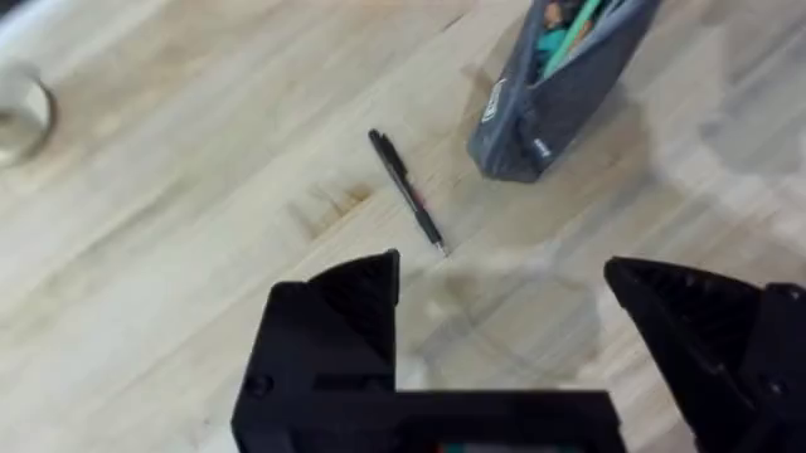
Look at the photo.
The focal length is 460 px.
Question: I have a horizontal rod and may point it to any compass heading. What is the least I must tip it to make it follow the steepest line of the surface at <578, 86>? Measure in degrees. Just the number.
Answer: 64

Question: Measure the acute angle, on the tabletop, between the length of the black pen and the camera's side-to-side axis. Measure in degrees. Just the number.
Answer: 61

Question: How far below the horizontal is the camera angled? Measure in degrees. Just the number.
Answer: 79

